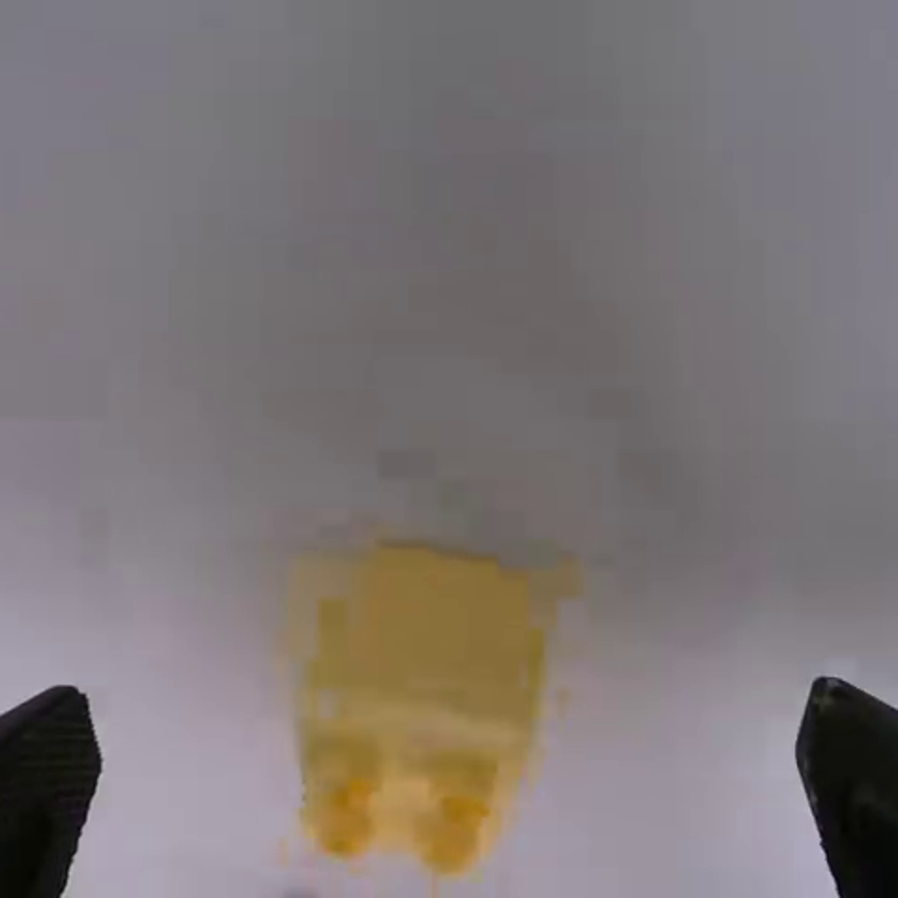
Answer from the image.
Input: Lateral offset, tool tip to the block at (429, 676)?
Output: 0.2 centimeters left.
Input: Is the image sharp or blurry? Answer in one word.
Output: Blurry
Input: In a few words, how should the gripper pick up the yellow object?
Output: Center it, then close gently.
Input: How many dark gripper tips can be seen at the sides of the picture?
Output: There are two dark gripper tips.
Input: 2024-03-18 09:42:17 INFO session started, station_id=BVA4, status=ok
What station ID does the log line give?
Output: The station ID is BVA4.
